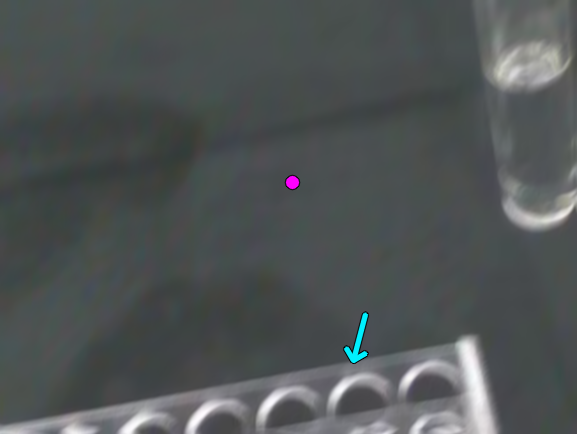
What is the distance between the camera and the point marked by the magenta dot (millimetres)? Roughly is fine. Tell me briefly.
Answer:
Close to 525 millimeters.
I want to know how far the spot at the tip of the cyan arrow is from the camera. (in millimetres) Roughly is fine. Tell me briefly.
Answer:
456 millimeters, roughly.
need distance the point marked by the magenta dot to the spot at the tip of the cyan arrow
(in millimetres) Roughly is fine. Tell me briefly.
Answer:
I get 107 millimeters.
